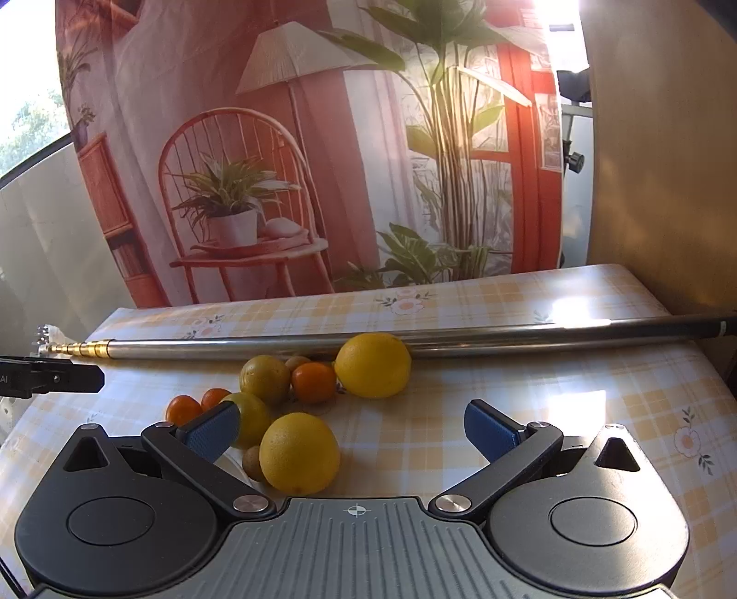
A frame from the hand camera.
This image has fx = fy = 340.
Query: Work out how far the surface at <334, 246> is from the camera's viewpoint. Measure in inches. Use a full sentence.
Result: The surface at <334, 246> is at a depth of 29.2 inches.
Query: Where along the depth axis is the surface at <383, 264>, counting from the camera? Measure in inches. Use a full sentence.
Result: In camera coordinates, the surface at <383, 264> has a depth of 29.1 inches.
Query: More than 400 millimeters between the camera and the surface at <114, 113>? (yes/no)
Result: Yes
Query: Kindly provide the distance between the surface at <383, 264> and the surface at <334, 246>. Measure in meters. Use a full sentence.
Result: A string stretched from the surface at <383, 264> to the surface at <334, 246> would measure 0.114 meters.
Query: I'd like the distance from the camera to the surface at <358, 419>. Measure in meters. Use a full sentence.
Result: The camera sees the surface at <358, 419> at a depth of 0.275 meters.
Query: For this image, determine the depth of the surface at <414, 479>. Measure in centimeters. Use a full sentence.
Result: The surface at <414, 479> sits 21.9 centimeters from the camera.
